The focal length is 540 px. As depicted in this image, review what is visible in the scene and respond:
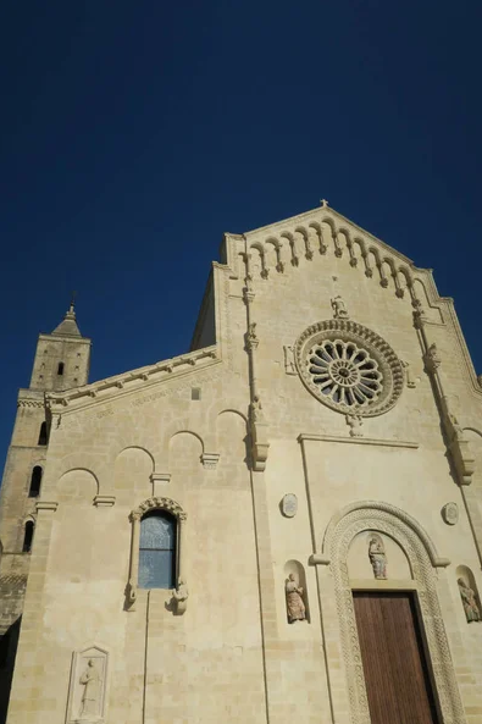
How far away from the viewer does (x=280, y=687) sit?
12.3 m

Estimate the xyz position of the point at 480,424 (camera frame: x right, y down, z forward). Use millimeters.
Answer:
(8259, 2147, 18468)

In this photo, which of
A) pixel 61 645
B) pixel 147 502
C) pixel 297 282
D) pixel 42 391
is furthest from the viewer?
pixel 42 391

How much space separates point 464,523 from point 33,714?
1241 cm

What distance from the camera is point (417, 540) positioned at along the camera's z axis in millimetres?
15532

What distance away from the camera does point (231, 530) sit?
1408 cm

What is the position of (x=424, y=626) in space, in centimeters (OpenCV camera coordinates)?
(488, 706, 1424)

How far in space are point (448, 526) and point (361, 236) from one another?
11821 millimetres

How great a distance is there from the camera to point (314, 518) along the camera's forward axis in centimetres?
1486

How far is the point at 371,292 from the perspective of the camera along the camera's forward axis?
822 inches

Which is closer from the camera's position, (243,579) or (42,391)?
(243,579)

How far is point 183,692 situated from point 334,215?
17662 millimetres

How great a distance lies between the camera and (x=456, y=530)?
52.5ft

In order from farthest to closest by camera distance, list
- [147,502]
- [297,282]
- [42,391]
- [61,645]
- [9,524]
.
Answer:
[42,391] > [9,524] > [297,282] > [147,502] > [61,645]

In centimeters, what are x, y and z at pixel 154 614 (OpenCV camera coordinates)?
(-202, 588, 1244)

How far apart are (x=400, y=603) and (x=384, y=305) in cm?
1072

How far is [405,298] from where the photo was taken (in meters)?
21.2

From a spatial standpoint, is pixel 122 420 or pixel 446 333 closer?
pixel 122 420

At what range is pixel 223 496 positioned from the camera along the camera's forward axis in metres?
14.6

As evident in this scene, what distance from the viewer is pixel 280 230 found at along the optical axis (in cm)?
2092

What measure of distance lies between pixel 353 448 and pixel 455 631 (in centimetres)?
556

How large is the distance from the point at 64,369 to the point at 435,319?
2913 cm

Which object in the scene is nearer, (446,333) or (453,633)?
(453,633)
